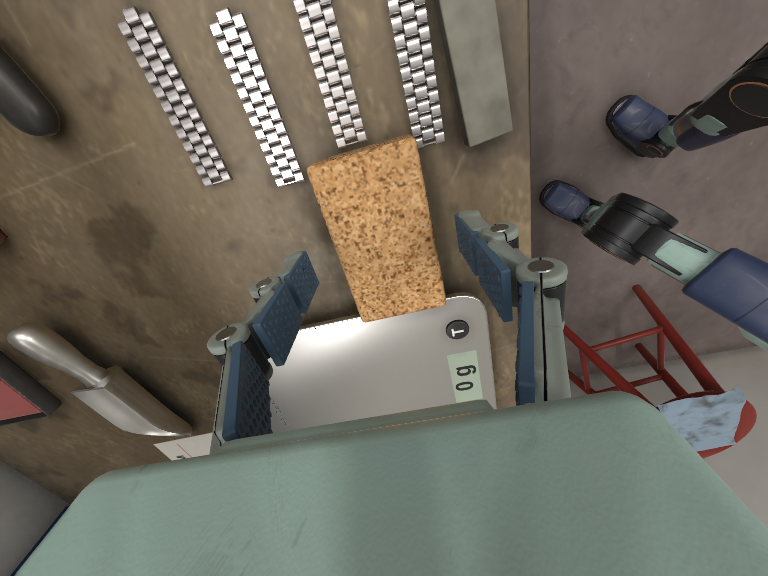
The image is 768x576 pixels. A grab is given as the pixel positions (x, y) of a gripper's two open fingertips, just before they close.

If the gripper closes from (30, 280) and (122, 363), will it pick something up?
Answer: No

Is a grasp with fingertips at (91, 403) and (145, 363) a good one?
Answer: Yes

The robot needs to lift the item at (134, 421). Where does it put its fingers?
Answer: [[72, 378], [175, 391]]

